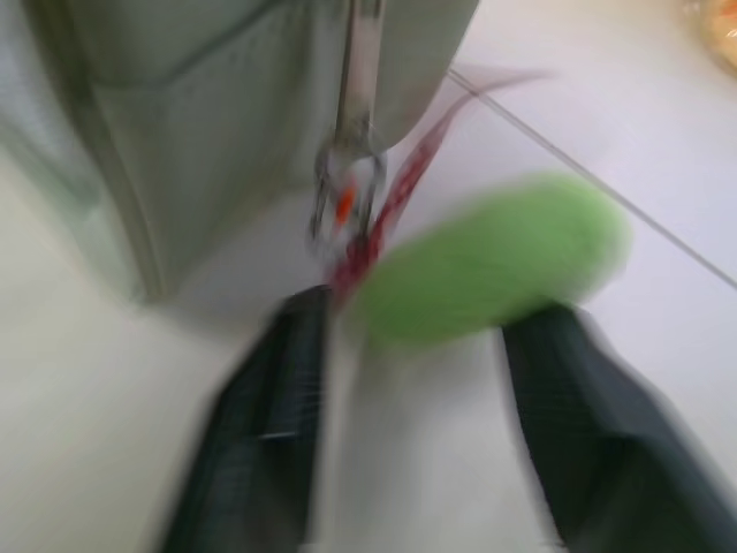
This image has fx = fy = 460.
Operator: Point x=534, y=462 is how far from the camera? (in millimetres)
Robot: Roughly 78mm.
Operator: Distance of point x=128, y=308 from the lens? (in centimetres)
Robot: Estimated at 11.2cm.
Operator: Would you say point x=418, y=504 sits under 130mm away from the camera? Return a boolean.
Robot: True
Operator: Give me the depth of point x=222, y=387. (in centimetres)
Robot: Its depth is about 7.0cm.
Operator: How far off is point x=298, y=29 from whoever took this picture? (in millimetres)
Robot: Looks like 83mm.
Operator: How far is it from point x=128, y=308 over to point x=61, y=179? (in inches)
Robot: approx 1.4in
